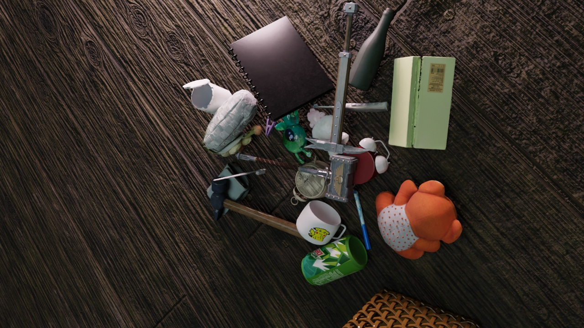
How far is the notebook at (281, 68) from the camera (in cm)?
98.2
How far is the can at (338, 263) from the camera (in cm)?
99.1
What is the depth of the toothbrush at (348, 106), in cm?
95.8
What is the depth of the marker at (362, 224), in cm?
97.8
